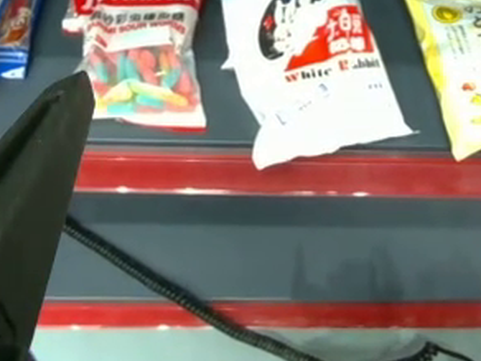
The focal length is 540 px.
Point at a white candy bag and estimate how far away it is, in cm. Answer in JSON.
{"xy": [308, 35], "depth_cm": 45.0}
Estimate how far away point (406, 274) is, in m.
0.760
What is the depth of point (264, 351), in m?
0.814
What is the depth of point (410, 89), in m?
0.476
